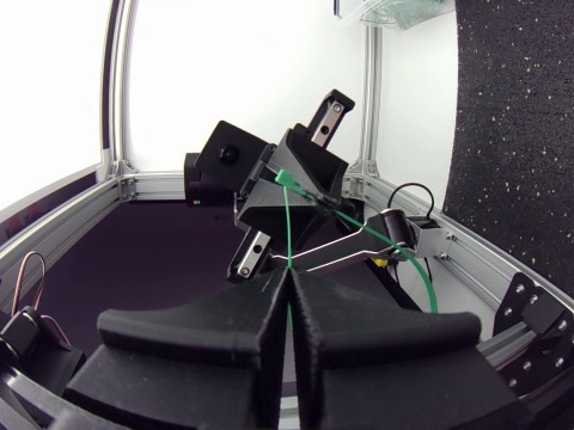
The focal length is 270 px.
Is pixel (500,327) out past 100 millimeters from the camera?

Yes

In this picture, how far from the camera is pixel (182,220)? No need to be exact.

2509 millimeters

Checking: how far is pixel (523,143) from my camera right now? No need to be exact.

266 millimeters

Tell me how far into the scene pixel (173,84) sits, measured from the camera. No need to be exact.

650 millimeters

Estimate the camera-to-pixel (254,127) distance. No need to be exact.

734 millimeters

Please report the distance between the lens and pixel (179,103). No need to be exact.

674 millimeters

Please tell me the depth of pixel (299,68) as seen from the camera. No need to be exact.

691 millimeters

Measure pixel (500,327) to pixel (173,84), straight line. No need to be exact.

899 millimeters

